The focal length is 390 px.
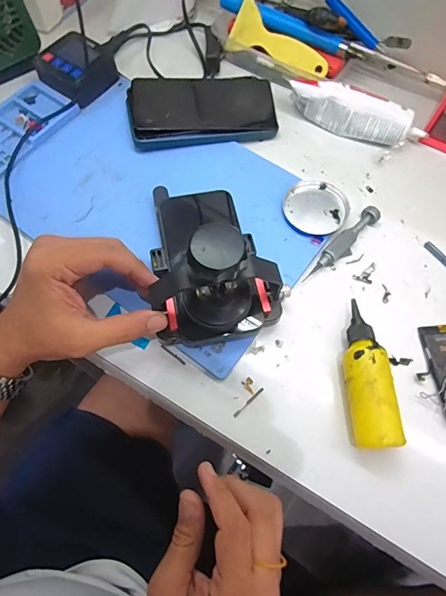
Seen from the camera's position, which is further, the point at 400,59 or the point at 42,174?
the point at 400,59

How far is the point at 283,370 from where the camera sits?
339 millimetres

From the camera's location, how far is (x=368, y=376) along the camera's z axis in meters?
0.304

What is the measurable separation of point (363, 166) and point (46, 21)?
1.411 feet

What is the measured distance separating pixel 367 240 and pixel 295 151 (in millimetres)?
132

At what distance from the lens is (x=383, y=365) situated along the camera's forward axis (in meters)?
0.310

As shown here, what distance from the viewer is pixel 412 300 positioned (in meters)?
0.369

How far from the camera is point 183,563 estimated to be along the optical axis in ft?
0.883

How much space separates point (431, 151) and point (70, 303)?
419mm

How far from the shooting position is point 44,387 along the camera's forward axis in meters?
1.045

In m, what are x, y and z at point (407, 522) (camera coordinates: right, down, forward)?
(0.146, 0.178, 0.310)

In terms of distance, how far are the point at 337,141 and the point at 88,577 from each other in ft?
1.742

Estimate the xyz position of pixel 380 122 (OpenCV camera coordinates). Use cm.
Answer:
(16.8, -18.7, 42.2)

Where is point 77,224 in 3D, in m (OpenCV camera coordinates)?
(-0.144, -0.073, 0.385)

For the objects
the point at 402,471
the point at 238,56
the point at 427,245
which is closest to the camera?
the point at 402,471

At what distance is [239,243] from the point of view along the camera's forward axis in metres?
0.257

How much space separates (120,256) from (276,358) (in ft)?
0.521

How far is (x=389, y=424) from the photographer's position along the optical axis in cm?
28.8

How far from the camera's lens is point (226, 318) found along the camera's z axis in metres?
0.310

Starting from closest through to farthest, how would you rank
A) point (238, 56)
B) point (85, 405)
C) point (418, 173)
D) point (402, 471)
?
point (402, 471) → point (418, 173) → point (238, 56) → point (85, 405)

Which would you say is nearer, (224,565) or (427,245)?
(224,565)

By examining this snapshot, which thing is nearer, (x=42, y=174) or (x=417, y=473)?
(x=417, y=473)

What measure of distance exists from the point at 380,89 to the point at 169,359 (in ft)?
1.284
